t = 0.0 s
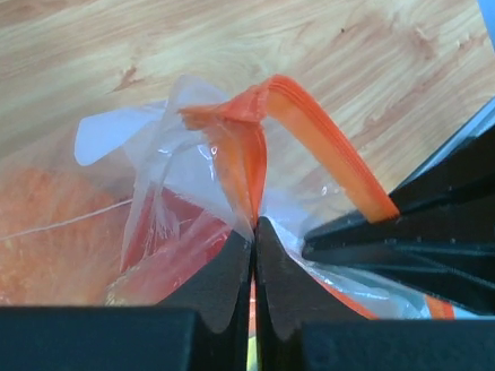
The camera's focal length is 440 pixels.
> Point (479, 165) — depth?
13.7 centimeters
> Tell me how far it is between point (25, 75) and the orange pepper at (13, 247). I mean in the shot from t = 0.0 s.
10.3 centimeters
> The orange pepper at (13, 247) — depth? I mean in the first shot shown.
25.7 centimeters
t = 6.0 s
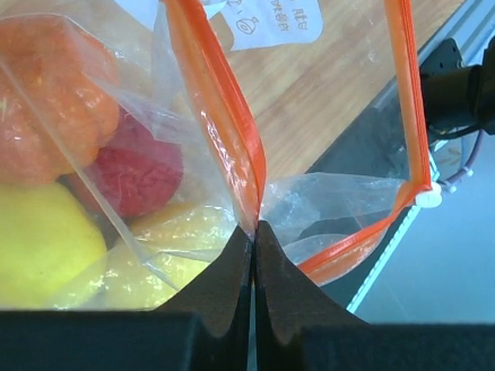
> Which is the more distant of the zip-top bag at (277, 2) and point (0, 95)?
The zip-top bag at (277, 2)
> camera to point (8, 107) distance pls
20.7 centimeters
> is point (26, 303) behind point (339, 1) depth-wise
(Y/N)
N
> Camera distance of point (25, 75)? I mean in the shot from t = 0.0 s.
26.6 centimeters
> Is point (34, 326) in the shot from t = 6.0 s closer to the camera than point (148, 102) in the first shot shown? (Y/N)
Y
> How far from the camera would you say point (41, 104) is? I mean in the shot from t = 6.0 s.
21.2 centimeters
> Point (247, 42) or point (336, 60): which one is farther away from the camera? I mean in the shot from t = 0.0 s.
Point (336, 60)
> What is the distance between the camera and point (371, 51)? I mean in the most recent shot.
44.5 centimeters
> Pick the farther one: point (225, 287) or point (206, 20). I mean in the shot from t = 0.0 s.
Point (206, 20)
